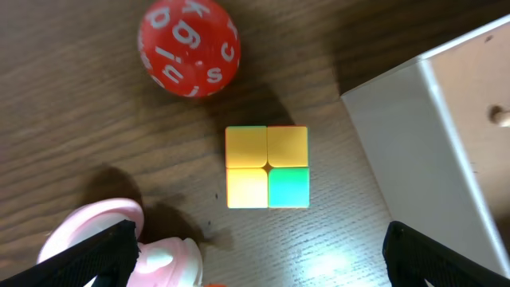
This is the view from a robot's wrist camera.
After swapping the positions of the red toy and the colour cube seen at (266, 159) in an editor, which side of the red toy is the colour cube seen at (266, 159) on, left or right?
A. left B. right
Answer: A
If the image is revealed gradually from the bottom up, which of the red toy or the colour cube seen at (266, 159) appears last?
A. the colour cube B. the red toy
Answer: B
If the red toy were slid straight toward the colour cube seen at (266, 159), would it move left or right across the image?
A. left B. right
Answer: B
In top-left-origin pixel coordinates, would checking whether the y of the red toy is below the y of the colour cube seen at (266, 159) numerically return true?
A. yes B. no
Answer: A
